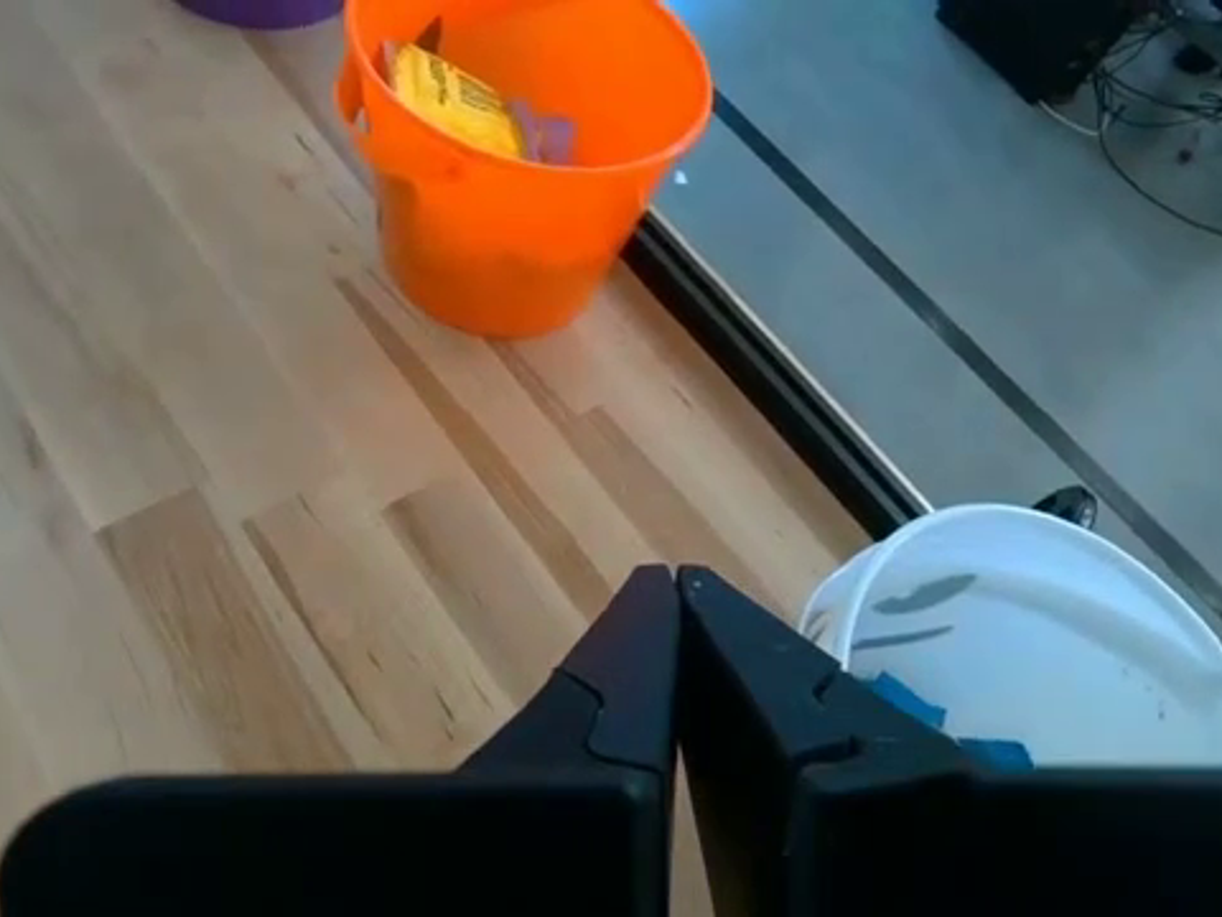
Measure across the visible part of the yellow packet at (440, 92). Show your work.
True span ≈ 6.5 cm
Opposite edges: (388, 61), (523, 142)
Span in pixels = √((523 − 388)² + (142 − 61)²) = 157 px
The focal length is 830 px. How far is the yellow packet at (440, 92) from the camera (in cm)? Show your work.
Distance from the camera = focal length × true span / span in pixels = 830 × 6.5 / 157 = 34.4 cm
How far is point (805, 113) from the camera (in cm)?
209.8
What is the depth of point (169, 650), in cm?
28.4
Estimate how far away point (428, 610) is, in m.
0.317
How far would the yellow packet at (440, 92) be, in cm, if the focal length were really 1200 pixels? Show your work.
Distance from the camera = focal length × true span / span in pixels = 1200 × 6.5 / 157 = 49.7 cm
